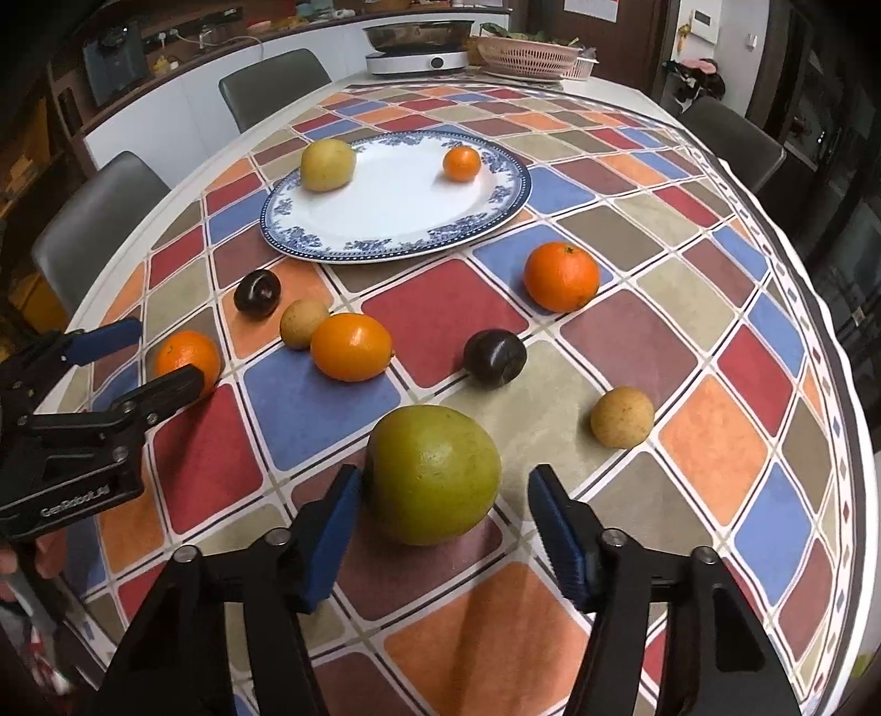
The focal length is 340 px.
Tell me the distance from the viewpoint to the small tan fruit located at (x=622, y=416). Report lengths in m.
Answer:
approx. 0.124 m
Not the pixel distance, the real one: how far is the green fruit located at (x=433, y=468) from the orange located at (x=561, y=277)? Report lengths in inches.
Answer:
approx. 4.5 in
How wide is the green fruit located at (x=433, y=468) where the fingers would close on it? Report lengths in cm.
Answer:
approx. 4.2 cm
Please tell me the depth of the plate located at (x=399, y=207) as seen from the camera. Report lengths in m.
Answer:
approx. 0.225 m
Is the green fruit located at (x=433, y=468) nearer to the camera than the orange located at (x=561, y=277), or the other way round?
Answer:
the green fruit
